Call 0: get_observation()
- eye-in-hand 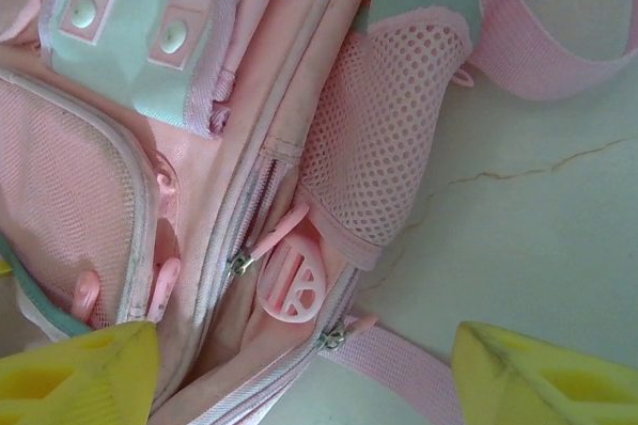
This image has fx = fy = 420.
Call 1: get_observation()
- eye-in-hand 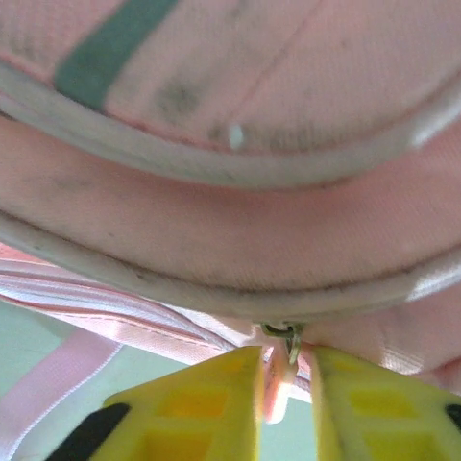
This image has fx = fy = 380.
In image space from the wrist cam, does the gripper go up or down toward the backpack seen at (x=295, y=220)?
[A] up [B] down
[A] up
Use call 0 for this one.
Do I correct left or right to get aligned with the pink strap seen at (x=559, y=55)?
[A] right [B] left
[A] right
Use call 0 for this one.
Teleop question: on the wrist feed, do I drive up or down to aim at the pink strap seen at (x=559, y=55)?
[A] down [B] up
[B] up
